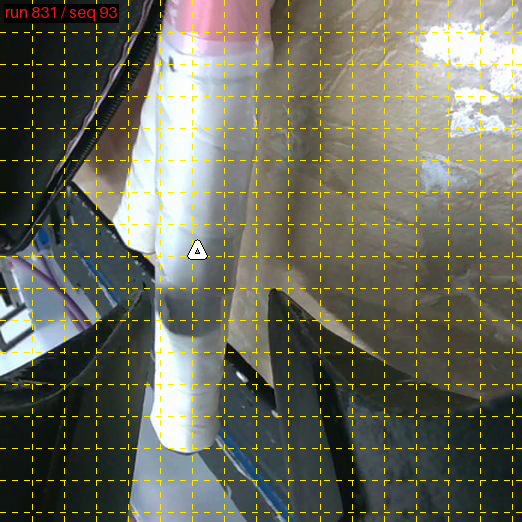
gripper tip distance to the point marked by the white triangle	3cm
